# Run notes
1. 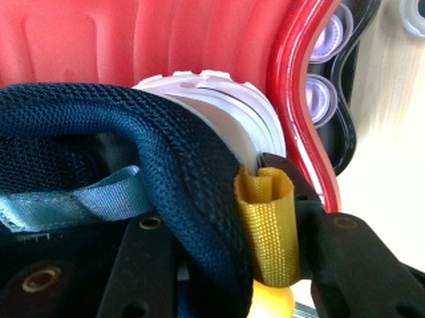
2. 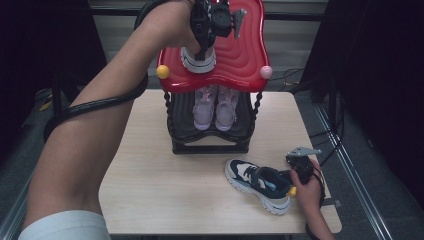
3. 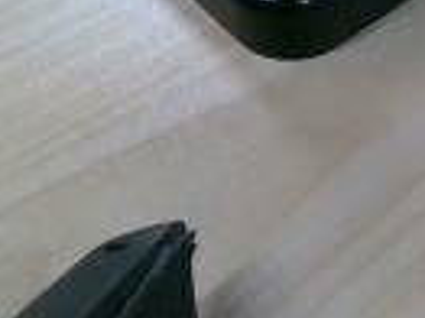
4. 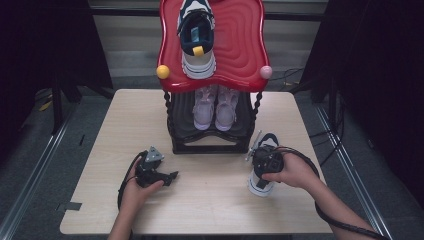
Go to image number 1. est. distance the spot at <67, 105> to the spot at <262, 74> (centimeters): 11
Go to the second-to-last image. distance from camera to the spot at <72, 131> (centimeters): 13
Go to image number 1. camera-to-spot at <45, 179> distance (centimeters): 9
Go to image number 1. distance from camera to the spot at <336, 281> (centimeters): 6
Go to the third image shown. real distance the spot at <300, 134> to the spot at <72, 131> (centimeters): 4
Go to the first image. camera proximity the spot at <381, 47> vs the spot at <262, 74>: spot at <262, 74>
